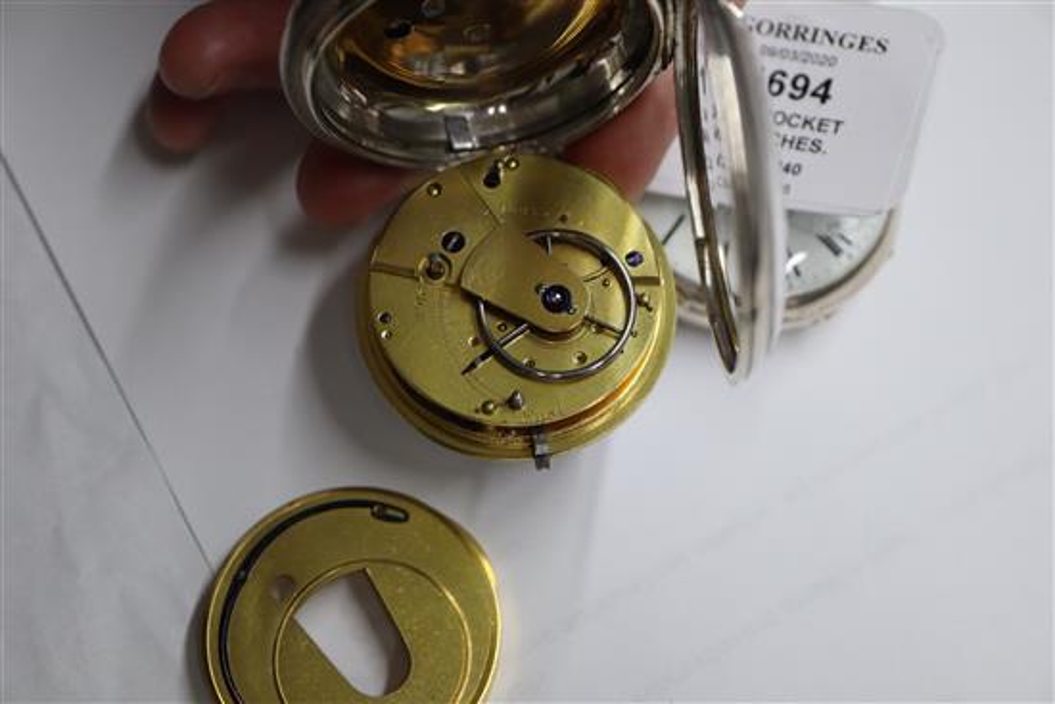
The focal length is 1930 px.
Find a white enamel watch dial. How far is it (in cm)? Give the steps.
Position in the image: (808, 258)
Endpoints: (664, 244), (881, 263)
Span in pixels = sqrt((881 - 664)^2 + (263 - 244)^2) = 218 px
Real span ≈ 3.5 cm
Distance = focal length * real span / span in pixels = 1930 * 3.5 / 218 = 31.0 cm
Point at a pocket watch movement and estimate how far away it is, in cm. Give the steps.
Position in the image: (516, 307)
Endpoints: (363, 334), (670, 281)
Span in pixels = sqrt((670 - 363)^2 + (334 - 281)^2) = 312 px
Real span ≈ 4.7 cm
Distance = focal length * real span / span in pixels = 1930 * 4.7 / 312 = 29.1 cm
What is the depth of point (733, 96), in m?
0.255
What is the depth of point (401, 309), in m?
0.293
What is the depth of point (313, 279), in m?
0.315
